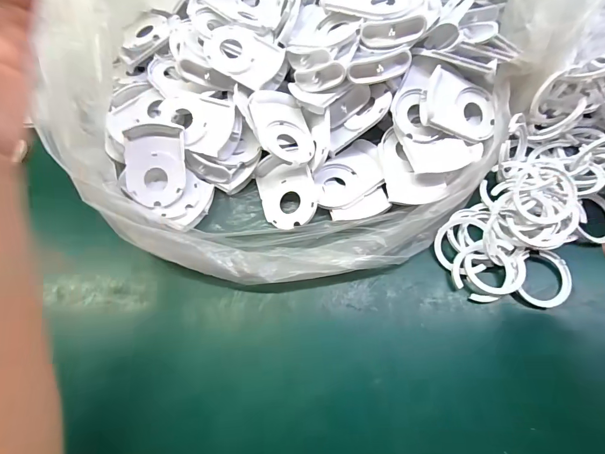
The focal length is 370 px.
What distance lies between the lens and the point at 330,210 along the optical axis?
14.10 inches

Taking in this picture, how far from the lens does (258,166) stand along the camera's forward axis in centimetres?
37.7

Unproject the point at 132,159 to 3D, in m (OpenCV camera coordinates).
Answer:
(-0.167, -0.066, 0.358)

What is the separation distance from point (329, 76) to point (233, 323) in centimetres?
25.0

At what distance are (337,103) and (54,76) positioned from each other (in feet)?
0.834

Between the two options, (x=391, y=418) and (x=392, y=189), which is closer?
(x=391, y=418)

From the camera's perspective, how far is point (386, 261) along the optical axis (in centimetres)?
32.5

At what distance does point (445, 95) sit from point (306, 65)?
13.7 centimetres

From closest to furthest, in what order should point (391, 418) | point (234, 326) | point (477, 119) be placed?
1. point (391, 418)
2. point (234, 326)
3. point (477, 119)

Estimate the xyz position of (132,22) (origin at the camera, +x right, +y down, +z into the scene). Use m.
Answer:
(-0.195, -0.235, 0.421)

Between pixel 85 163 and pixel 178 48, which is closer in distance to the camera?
pixel 85 163

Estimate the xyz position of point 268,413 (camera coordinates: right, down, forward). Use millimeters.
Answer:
(-29, 155, 302)

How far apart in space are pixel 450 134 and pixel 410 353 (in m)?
0.207

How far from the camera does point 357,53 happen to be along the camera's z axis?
35.7 cm

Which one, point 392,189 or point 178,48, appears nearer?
point 392,189

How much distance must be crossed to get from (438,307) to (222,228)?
0.219m

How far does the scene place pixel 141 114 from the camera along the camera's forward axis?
0.401m

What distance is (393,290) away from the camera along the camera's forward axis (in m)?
0.334

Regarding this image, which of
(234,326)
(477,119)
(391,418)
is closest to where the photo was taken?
(391,418)

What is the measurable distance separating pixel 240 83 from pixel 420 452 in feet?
1.197

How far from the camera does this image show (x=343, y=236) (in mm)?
351

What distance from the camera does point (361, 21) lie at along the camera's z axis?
0.344m

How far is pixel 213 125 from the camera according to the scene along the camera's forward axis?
0.370 metres
